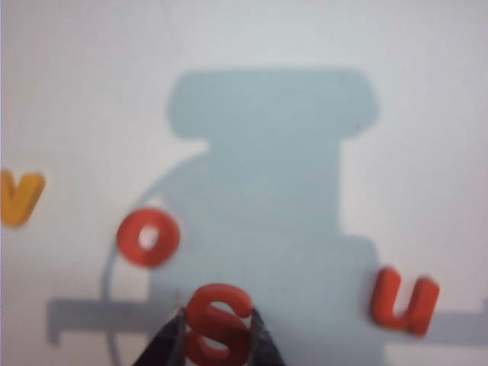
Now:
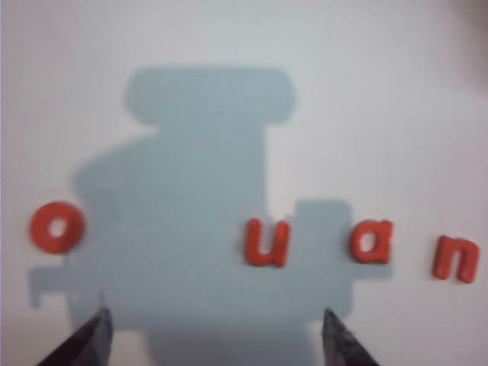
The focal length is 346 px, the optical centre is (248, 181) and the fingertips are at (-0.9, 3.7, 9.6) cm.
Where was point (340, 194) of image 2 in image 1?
out of view
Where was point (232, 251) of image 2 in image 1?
[356, 303]
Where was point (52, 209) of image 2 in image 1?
[144, 214]
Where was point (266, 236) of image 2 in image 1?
[402, 293]
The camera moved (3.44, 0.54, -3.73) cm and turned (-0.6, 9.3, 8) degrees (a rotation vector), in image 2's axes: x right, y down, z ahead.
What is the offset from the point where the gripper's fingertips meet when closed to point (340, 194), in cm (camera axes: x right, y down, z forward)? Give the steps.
In image 1: out of view, so can't triangulate
Estimated depth ≈ 18.7 cm
Right of the camera = (x − centre x) × depth ÷ focal length = (340 − 248) × 18.7 ÷ 346 = 5.0 cm
Down from the camera = (y − centre y) × depth ÷ focal length = (194 − 181) × 18.7 ÷ 346 = 0.7 cm
Offset = (right, down, depth) − fingertips = (5.0, 0.7, 18.7) − (-0.9, 3.7, 9.6) = (5.9, -3.0, 9.1) cm
Between the fingers? no
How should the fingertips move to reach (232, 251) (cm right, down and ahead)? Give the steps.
In image 1: (356, 303)
Lens distortion: small
Without the rotation = (356, 303) rotated by (0.6, -9.3, -8) degrees = (312, 283)
Shift in x = 312 − 232 = 80 px
Pixels from centre = 312 − 248 = 64 px
Depth = (focal length × move right − pixels from centre × move ahead) ÷ shift = (346 × 3.44 − 64 × (-3.73)) ÷ 80 = (1190.24 − (-238.72)) ÷ 80 = 1428.96 ÷ 80 = 17.9 cm
Right of the camera = (x − centre x) × depth ÷ focal length = (232 − 248) × 17.9 ÷ 346 = -0.8 cm
Down from the camera = (y − centre y) × depth ÷ focal length = (251 − 181) × 17.9 ÷ 346 = 3.6 cm
Offset = (right, down, depth) − fingertips = (-0.8, 3.6, 17.9) − (-0.9, 3.7, 9.6) = (0.1, -0.1, 8.3) cm
Between the fingers? no
